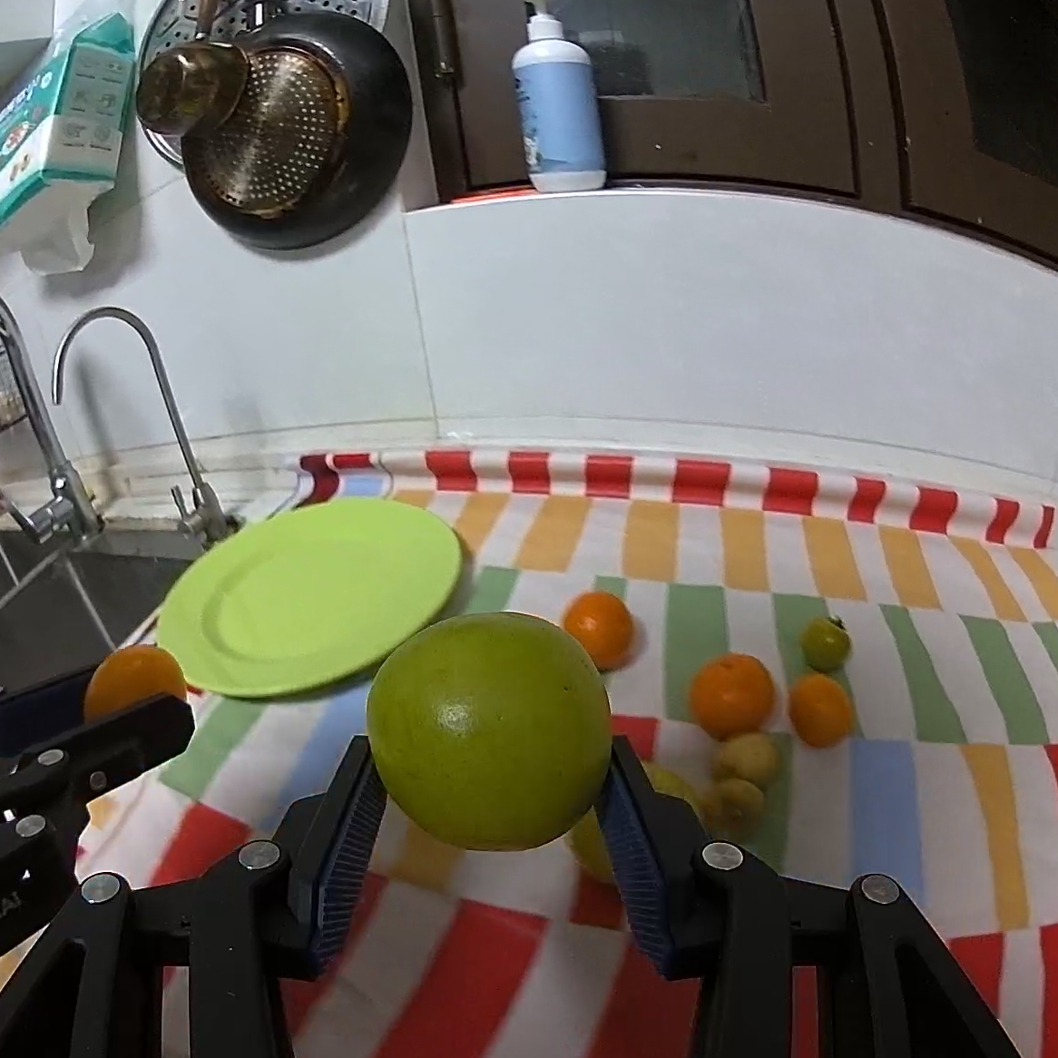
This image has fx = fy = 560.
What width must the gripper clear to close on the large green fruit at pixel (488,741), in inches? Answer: 1.8 in
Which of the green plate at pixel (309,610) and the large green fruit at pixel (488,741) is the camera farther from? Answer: the green plate
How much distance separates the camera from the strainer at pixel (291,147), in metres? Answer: 0.304 m
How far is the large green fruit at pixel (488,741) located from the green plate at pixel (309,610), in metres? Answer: 0.300 m
